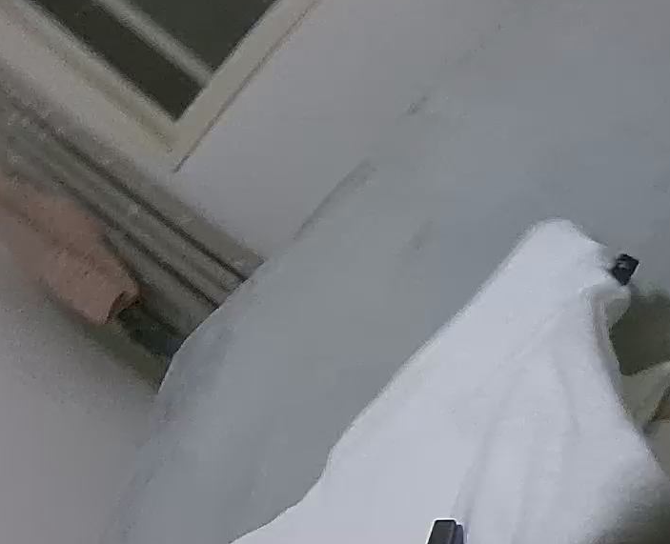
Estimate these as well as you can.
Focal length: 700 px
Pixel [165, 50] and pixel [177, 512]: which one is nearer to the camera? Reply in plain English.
In the comparison between pixel [165, 50] and pixel [177, 512], the closer to the camera is pixel [177, 512].

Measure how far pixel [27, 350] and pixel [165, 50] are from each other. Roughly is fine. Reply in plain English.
distance from pixel [27, 350] to pixel [165, 50] is roughly 1.2 m

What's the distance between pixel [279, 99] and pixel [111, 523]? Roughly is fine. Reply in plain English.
Pixel [279, 99] and pixel [111, 523] sit about 1.8 m from each other.

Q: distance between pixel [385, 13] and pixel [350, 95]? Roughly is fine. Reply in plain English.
Pixel [385, 13] and pixel [350, 95] sit about 0.3 m from each other.

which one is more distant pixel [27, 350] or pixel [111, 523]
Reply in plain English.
Given pixel [27, 350] and pixel [111, 523], the farther one from the lens is pixel [27, 350].

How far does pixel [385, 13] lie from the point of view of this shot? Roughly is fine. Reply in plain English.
The camera depth at pixel [385, 13] is 2.4 m.

